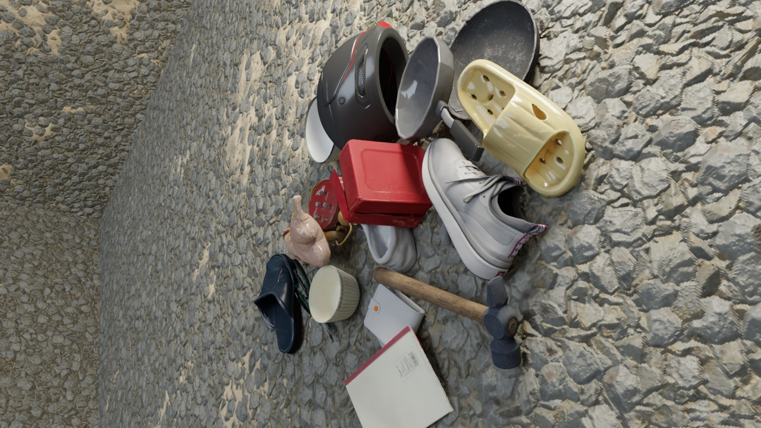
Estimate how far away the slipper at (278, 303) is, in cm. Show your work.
Opposite edges: (274, 254), (292, 353)
Actual size across the line of sight ≈ 23.8 cm
Apparent size = √((292 - 274)² + (353 - 254)²) = 101 px
Focal length ≈ 550 px
Depth = focal length · actual size / apparent size = 550 · 23.8 / 101 = 129.6 cm
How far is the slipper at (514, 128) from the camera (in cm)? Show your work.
Opposite edges: (459, 76), (580, 174)
Actual size across the line of sight ≈ 22.7 cm
Apparent size = √((580 - 459)² + (174 - 76)²) = 156 px
Depth = focal length · actual size / apparent size = 550 · 22.7 / 156 = 80.0 cm
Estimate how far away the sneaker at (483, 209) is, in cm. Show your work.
Opposite edges: (433, 140), (508, 269)
Actual size across the line of sight ≈ 22.8 cm
Apparent size = √((508 - 433)² + (269 - 140)²) = 149 px
Depth = focal length · actual size / apparent size = 550 · 22.8 / 149 = 84.2 cm
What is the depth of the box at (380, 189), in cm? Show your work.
Opposite edges: (331, 183), (423, 183)
Actual size across the line of sight ≈ 16.2 cm
Apparent size = 423 - 331 = 92 px
Depth = focal length · actual size / apparent size = 550 · 16.2 / 92 = 96.8 cm
